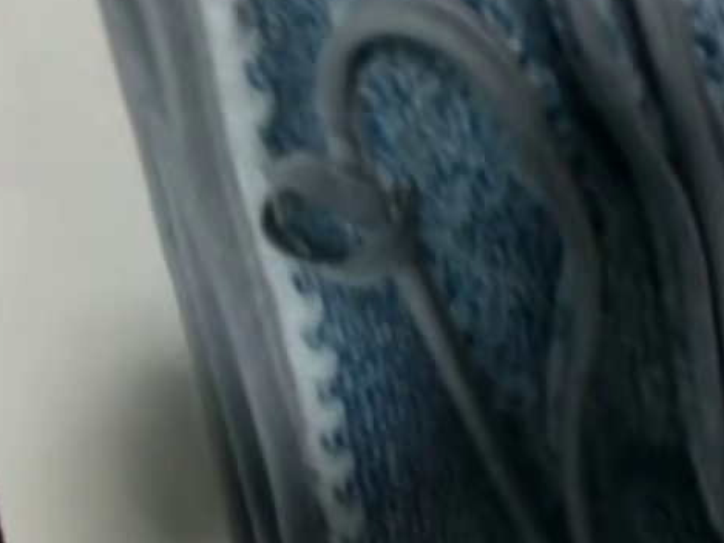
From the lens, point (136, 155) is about 160 mm away.
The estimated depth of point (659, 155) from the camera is 125 mm.
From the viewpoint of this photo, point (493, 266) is 139 mm away.
